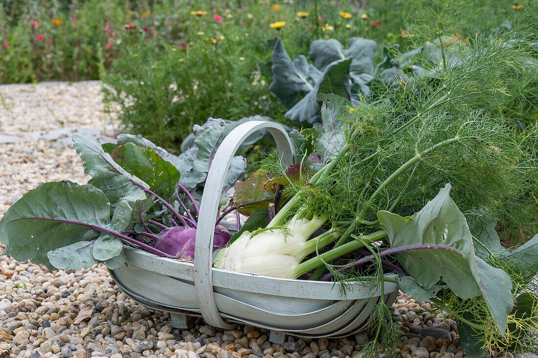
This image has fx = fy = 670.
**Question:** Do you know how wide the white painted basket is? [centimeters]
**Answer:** about 28.4 cm

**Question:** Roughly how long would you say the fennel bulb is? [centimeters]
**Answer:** about 17.5 cm

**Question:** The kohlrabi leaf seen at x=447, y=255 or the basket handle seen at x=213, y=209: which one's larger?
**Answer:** the basket handle

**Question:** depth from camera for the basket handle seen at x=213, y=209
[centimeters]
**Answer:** about 92.5 cm

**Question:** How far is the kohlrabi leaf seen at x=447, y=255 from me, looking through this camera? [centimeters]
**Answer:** about 87.1 cm

